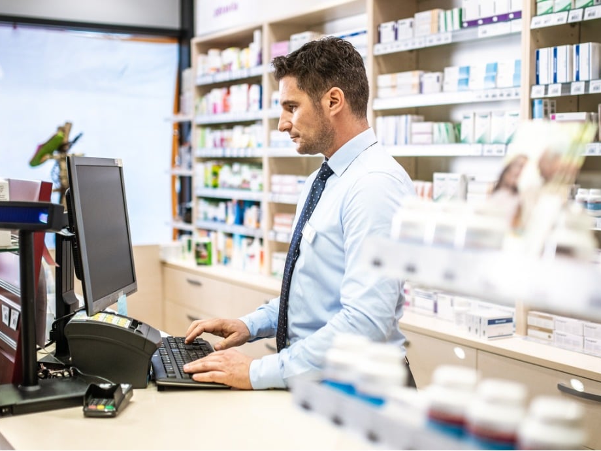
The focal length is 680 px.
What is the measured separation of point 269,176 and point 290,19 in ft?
3.78

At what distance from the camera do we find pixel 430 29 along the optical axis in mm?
3774

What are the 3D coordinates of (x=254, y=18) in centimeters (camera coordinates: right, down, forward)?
(-36, -162, 536)

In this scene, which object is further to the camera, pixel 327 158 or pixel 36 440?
pixel 327 158

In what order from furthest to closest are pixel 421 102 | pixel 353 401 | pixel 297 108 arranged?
pixel 421 102, pixel 297 108, pixel 353 401

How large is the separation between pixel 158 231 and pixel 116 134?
1049 mm

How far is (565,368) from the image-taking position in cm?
278

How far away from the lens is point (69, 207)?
1.94m

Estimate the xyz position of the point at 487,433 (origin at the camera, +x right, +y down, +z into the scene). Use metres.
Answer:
(0.26, 0.29, 0.96)

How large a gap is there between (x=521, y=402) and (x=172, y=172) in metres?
5.68

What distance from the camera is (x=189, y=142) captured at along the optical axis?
6.60 meters

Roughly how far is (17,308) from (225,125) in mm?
4441

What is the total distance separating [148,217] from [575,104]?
4.55 m

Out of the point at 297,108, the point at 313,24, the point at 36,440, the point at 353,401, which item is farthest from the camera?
the point at 313,24

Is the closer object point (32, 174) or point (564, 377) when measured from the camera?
point (564, 377)

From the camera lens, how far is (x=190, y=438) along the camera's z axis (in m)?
1.59

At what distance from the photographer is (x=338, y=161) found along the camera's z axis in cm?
226

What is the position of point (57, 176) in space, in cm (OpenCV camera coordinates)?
(-200, -40, 561)

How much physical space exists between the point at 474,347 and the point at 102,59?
15.6 ft

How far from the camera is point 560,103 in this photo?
10.8 feet

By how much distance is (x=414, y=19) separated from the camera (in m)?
3.87

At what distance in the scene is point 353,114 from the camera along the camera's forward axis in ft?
7.46

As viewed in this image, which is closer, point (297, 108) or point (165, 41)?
point (297, 108)
